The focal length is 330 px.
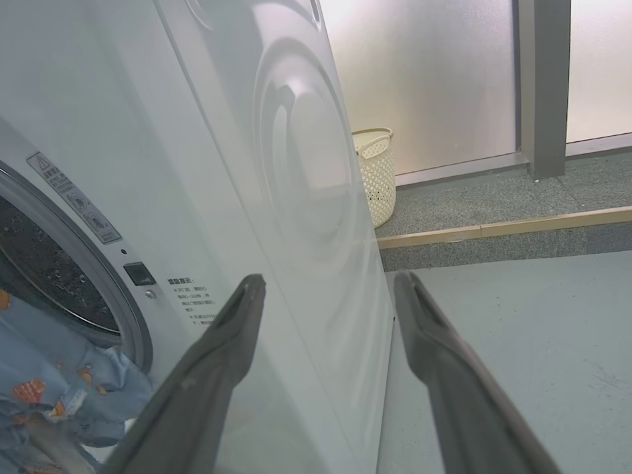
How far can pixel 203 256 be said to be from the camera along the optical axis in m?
0.24

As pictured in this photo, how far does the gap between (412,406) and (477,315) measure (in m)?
0.29

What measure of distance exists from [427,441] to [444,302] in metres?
0.36

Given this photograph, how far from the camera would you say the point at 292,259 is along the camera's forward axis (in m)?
0.34

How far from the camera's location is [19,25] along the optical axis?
0.18 m

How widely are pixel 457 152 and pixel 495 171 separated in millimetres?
142

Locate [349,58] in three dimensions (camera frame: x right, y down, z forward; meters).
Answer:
(0.107, -0.570, 1.045)

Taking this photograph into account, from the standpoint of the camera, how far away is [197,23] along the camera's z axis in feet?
0.76

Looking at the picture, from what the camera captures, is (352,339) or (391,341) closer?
(352,339)

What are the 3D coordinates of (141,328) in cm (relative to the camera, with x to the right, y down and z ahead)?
(-17.9, 9.4, 34.3)

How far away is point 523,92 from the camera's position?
0.95 meters

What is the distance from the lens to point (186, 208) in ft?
0.72

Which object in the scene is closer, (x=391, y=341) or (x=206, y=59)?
(x=206, y=59)

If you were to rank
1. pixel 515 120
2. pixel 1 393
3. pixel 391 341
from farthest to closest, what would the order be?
pixel 515 120
pixel 391 341
pixel 1 393

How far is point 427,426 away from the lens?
22.52 inches

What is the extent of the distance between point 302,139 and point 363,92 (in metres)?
0.81

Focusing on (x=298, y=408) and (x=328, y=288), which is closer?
(x=298, y=408)

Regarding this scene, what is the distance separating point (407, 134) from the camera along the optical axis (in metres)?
1.13

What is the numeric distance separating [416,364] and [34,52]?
0.26m

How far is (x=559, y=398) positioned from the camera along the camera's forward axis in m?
0.56

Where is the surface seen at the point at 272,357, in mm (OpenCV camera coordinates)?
(-38, 105, 290)

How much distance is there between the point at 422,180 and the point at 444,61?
37.3 cm

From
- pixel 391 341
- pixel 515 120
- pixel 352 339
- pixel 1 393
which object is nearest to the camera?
pixel 1 393
